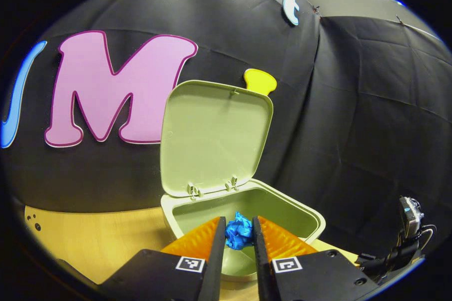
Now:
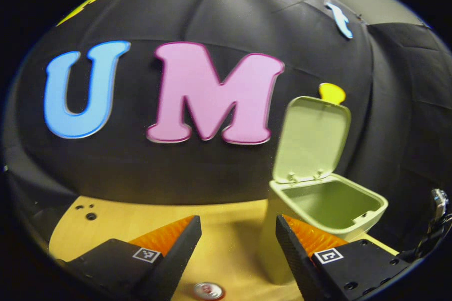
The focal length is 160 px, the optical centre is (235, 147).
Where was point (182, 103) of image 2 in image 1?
[72, 100]
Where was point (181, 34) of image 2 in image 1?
[90, 23]
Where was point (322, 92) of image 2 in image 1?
[247, 79]
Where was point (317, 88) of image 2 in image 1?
[241, 74]
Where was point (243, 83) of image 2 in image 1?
[142, 70]
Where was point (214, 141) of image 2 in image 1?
[112, 141]
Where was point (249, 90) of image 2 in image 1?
[148, 78]
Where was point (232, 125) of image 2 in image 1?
[128, 122]
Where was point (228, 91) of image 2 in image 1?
[123, 81]
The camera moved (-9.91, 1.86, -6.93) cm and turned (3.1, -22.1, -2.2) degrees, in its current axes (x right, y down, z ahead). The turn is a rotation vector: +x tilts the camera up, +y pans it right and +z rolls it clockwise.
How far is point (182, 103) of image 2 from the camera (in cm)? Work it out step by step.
Match in image 1: (72, 100)
Lens distortion: too large to triangulate
Estimated depth: about 38.3 cm
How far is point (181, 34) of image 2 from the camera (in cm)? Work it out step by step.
Match in image 1: (90, 23)
Lens distortion: too large to triangulate
Estimated depth: about 30.8 cm
